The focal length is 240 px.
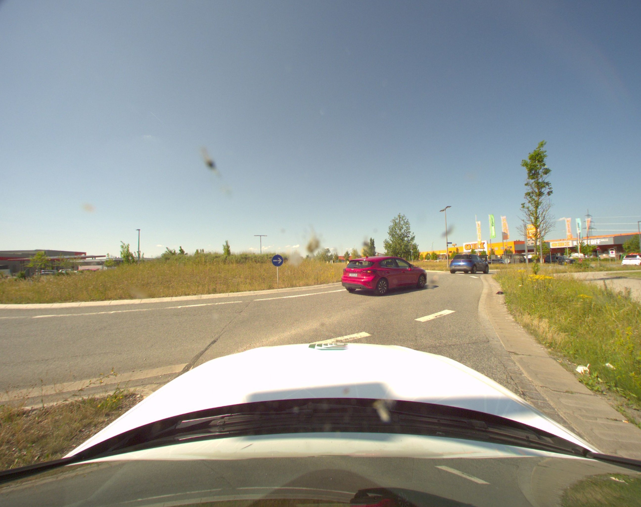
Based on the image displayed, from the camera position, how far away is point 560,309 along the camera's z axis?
607 cm

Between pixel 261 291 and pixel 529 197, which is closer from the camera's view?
pixel 261 291

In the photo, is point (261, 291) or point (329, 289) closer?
point (261, 291)

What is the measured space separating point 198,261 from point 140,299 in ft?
25.4

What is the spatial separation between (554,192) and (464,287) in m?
5.98

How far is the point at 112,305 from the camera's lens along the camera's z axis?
27.5ft

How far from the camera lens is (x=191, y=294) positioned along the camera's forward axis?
32.5 feet

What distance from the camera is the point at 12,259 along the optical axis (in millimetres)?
76894

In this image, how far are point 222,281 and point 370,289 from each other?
7.48 metres

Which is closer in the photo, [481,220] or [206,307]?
[206,307]

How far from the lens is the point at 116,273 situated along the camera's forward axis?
1477 centimetres

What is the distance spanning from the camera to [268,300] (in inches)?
334

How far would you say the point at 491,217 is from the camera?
44.6m

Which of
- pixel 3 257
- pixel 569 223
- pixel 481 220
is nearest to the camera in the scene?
pixel 481 220

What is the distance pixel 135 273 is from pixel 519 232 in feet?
64.4

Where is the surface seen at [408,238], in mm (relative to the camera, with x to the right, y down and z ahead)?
(17221, -2846, 49582)

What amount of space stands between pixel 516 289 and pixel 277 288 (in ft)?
30.7

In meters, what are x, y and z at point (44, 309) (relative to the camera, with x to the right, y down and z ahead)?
(-9.54, 1.92, 8.16)

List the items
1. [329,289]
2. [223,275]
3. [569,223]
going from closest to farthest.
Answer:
[329,289], [223,275], [569,223]

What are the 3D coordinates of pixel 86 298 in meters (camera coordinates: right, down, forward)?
(-9.21, 1.78, 9.26)

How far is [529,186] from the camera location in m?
11.1

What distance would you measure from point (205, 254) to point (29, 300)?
860cm

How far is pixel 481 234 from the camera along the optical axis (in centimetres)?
4303
